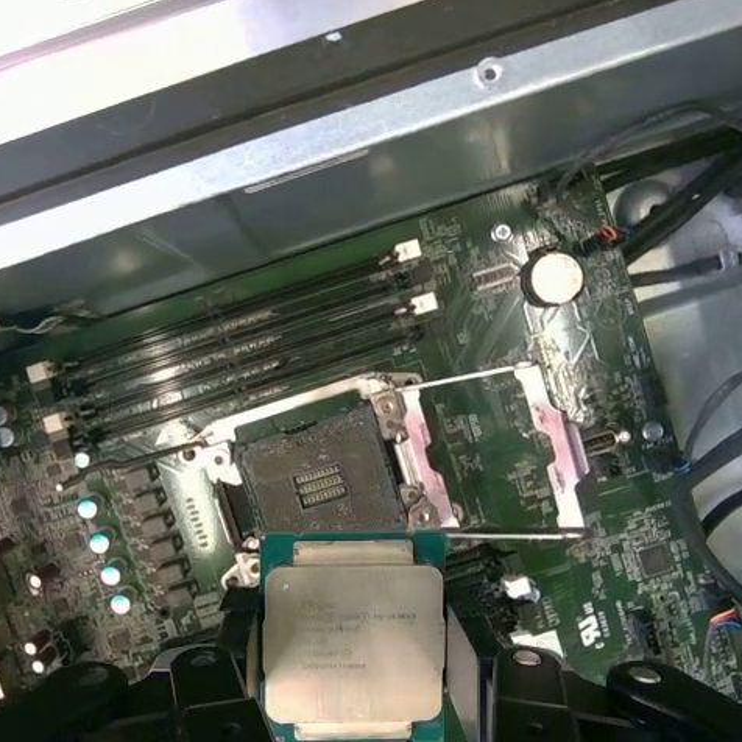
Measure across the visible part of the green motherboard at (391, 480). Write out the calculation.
Physical span ~ 28.1 cm
Edge pixels: (9, 570), (666, 416)
Apparent span = sqrt((666 - 9)**2 + (570 - 416)**2) = 675 px
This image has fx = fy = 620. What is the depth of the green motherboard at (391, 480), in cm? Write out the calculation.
Distance = focal length * physical span / apparent span = 620 * 28.1 / 675 = 25.8 cm
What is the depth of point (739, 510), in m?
0.265
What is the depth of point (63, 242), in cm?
10.0
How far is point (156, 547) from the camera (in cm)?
24.9
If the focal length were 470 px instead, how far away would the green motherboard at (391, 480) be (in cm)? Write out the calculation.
Distance = focal length * physical span / apparent span = 470 * 28.1 / 675 = 19.6 cm
